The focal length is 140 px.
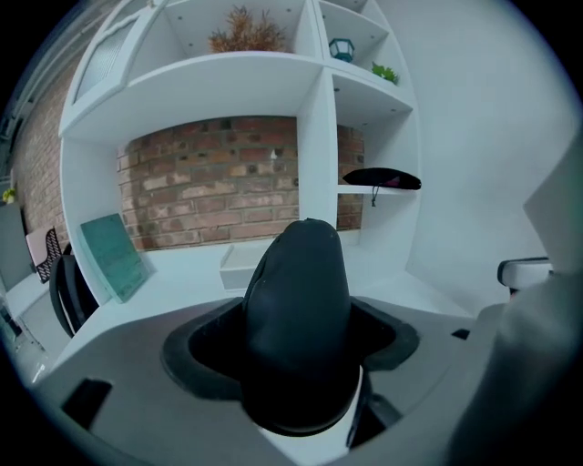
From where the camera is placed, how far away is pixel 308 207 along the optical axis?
373mm

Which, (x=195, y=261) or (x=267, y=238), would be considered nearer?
(x=195, y=261)

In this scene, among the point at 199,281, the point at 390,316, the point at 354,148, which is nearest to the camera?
the point at 390,316

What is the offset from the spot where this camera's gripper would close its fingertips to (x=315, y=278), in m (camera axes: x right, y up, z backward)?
(0.009, 0.019, 0.011)

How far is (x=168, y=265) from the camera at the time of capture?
0.402m

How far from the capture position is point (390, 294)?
0.291 meters

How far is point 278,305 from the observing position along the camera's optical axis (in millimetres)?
82

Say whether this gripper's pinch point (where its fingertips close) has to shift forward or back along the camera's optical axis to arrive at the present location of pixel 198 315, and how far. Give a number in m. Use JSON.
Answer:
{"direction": "back", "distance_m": 0.040}

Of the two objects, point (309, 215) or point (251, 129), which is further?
point (251, 129)

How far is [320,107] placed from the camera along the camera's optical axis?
0.218 metres

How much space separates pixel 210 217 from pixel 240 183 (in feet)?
0.558

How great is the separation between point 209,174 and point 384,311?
575 millimetres

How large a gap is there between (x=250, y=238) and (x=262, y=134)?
406 mm

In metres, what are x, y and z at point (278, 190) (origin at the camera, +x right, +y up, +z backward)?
(-0.057, 0.158, -0.515)

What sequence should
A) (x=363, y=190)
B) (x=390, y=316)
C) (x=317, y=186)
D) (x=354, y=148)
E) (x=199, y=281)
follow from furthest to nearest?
(x=354, y=148) → (x=199, y=281) → (x=317, y=186) → (x=363, y=190) → (x=390, y=316)

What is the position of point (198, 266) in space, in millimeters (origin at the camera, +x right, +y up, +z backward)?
(-337, -123, -426)

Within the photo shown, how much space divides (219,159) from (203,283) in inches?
16.58

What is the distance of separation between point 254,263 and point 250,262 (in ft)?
0.045

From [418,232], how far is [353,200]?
334 mm

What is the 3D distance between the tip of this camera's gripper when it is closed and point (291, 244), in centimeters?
4.4

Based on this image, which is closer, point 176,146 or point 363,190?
point 363,190

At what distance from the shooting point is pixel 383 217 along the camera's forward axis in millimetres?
417

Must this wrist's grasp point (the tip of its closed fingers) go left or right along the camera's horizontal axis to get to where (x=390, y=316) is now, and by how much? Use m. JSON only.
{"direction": "right", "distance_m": 0.053}

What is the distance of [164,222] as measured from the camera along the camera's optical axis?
1.413 ft

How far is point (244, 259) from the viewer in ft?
1.171

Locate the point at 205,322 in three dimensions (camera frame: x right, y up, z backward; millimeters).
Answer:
(-52, -54, -64)

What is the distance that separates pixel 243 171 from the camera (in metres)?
0.463
